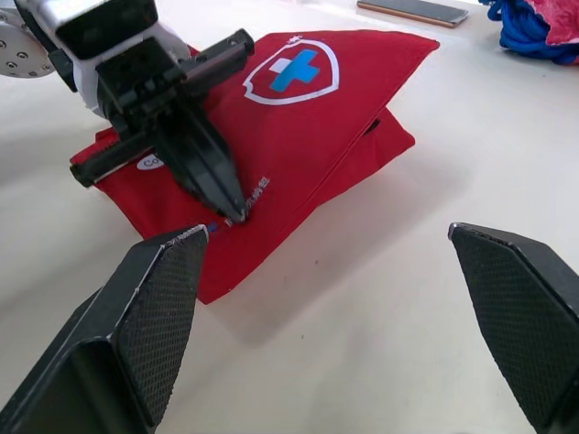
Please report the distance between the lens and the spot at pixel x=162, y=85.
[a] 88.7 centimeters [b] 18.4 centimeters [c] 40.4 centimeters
b
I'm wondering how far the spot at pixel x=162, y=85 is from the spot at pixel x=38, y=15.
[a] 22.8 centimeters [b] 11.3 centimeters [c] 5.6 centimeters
c
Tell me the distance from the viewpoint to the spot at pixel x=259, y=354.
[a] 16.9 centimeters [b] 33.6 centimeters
a
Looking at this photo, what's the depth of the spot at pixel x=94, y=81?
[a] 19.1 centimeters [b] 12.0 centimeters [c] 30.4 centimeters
a
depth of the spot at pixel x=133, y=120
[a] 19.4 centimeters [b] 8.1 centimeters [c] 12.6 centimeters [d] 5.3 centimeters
a
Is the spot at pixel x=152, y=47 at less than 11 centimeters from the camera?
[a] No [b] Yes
a
